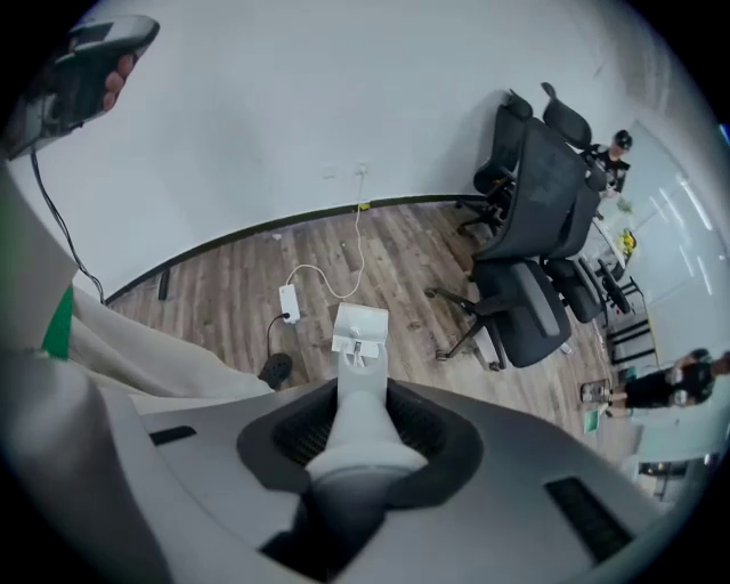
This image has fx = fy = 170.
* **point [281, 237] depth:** 45 inches.
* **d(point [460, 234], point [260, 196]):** 60 inches.
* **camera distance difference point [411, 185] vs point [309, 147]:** 18 inches.
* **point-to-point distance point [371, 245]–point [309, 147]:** 28 inches.
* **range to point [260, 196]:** 36 inches.
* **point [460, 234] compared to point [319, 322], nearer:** Point [319, 322].
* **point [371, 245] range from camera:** 46 inches.
